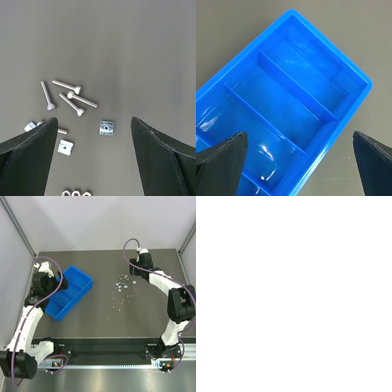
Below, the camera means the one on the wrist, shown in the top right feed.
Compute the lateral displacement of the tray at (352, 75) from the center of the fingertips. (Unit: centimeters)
9.6 centimeters right

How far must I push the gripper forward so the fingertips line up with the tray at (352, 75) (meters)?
0.186 meters

